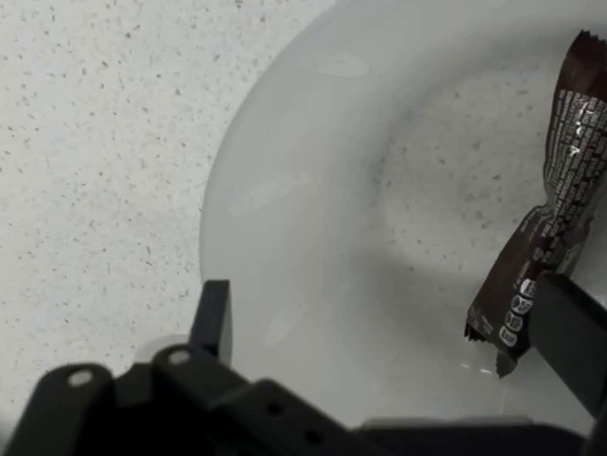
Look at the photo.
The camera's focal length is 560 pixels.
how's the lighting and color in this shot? it's fairly dim and muted, with mostly grey tones.
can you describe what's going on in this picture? a black gripper is reaching in over a pale, see-through round dish on a light speckled surface. a crinkled dark brown wrapper with white printing lies on the right side, next to one of the gripper's fingers.
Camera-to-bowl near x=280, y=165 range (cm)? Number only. 19.6
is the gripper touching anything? looks like a dark wrapper, by the right finger
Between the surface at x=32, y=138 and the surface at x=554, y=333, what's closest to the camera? surface at x=554, y=333
